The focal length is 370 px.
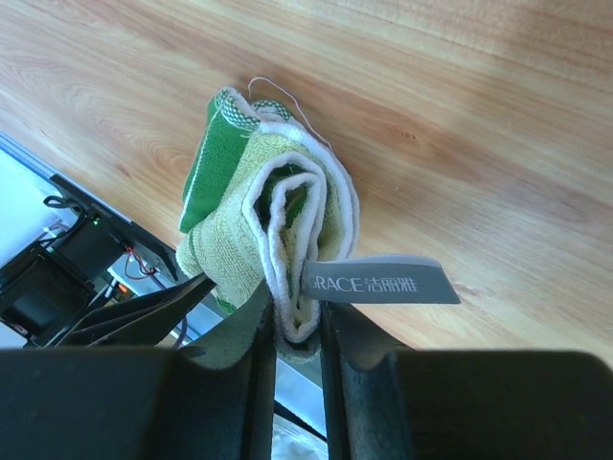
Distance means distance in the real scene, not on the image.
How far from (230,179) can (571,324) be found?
0.461ft

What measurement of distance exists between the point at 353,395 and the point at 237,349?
3.1cm

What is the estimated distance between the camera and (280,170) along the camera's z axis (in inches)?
5.11

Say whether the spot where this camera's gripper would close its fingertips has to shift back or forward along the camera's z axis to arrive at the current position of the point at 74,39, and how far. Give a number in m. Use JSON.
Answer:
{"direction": "forward", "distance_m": 0.039}

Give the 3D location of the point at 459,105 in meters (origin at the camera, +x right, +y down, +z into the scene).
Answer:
(0.040, -0.031, 0.095)

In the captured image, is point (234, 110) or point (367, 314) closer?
point (234, 110)

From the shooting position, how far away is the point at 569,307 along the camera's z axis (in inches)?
4.83

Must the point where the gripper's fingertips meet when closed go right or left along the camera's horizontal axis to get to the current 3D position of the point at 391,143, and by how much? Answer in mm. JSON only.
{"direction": "right", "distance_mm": 29}

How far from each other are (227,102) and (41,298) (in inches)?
14.26

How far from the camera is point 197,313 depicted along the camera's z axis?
0.585 metres

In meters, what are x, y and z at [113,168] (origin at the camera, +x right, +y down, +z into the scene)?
(-0.159, -0.051, 0.311)

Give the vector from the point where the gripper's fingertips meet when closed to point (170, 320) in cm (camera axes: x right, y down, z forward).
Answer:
(-5.9, 2.1, 1.8)

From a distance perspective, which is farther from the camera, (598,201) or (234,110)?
(234,110)

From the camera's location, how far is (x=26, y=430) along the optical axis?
30 mm

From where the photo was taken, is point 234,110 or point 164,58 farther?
point 164,58

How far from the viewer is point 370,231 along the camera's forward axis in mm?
158

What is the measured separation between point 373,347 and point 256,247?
0.068 meters

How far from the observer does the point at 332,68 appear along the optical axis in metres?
0.109

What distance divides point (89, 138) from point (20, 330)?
21.7 cm

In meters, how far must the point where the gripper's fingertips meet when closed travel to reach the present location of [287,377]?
0.418

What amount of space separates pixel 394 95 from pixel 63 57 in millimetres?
205

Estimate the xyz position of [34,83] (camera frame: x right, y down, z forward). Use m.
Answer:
(-0.200, -0.108, 0.274)

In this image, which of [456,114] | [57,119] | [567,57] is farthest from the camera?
[57,119]

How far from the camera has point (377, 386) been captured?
0.042m

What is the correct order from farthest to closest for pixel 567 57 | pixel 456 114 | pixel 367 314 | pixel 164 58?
pixel 367 314, pixel 164 58, pixel 456 114, pixel 567 57

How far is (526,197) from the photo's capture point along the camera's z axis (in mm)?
102

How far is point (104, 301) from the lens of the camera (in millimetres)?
448
